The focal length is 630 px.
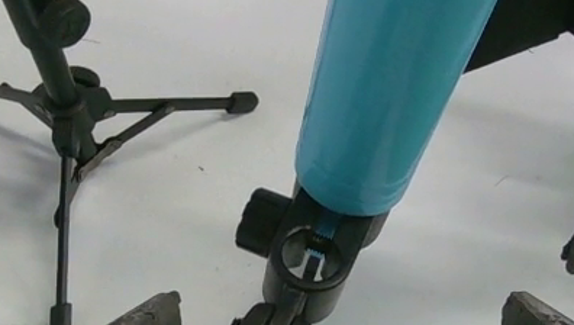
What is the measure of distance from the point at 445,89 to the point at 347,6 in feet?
0.092

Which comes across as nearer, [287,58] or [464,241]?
[464,241]

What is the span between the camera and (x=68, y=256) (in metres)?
0.377

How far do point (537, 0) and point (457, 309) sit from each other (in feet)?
0.702

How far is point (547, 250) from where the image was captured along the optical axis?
403 mm

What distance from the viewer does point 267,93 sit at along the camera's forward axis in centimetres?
45.1

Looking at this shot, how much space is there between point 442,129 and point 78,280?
0.263 meters

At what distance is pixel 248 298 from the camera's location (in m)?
0.371

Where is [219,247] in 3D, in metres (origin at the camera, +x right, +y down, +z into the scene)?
(-0.041, 0.053, 0.386)

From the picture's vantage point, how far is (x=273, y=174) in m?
0.417

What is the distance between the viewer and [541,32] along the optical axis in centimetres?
23.4

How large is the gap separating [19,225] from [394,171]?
0.302m

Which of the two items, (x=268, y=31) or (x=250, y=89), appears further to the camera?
(x=268, y=31)

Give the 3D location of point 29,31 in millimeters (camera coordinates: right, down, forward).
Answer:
(-110, -56, 288)

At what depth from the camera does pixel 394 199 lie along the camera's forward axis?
0.520 feet

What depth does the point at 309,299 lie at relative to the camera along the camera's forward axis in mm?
149

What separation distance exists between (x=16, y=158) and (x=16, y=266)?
0.073 metres

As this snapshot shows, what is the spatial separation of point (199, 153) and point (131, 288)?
101mm

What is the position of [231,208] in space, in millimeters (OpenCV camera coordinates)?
(-34, 30, 402)

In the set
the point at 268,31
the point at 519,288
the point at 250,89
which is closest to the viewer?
the point at 519,288

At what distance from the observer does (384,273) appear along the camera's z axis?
1.265ft

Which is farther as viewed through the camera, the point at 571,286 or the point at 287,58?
the point at 287,58

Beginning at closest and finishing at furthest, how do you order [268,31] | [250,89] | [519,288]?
[519,288] → [250,89] → [268,31]
